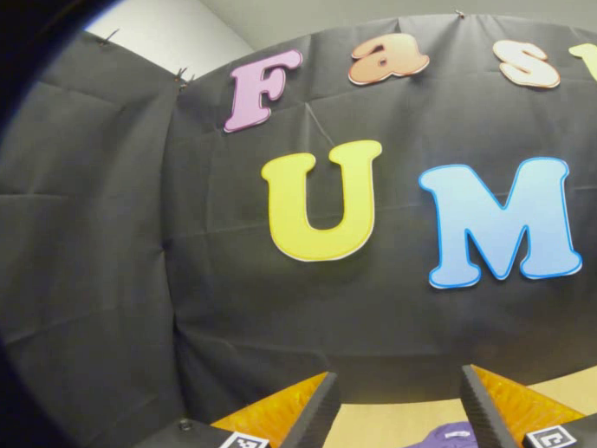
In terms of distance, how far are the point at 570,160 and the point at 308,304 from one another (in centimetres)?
91.1

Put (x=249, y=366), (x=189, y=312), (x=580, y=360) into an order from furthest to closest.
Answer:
(x=189, y=312)
(x=249, y=366)
(x=580, y=360)

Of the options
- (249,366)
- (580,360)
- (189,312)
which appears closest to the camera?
(580,360)

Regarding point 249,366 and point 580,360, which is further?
point 249,366

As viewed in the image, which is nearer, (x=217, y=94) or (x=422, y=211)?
(x=422, y=211)

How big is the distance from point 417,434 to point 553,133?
1029 millimetres

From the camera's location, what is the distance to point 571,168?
46.6cm

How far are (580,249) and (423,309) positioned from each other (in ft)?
1.585

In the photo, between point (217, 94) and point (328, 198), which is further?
point (217, 94)

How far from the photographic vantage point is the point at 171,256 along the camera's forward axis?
3.496 ft

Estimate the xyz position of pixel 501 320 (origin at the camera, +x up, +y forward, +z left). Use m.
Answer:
(-0.282, 0.523, -0.498)

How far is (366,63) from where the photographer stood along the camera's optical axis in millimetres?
826

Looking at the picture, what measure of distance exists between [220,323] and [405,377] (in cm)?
65.8

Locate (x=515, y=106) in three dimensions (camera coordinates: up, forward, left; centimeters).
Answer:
(42.6, 55.9, -58.8)

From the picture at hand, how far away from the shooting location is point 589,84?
1.392 ft

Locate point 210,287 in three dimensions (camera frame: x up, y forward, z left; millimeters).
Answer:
(-244, 957, 332)

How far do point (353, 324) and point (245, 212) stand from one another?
523 millimetres

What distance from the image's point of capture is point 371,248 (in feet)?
2.337

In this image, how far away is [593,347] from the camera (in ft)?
1.157

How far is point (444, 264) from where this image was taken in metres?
0.606

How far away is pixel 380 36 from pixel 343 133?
20.90 inches

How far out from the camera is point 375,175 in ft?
2.423

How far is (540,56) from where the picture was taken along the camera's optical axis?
0.519m
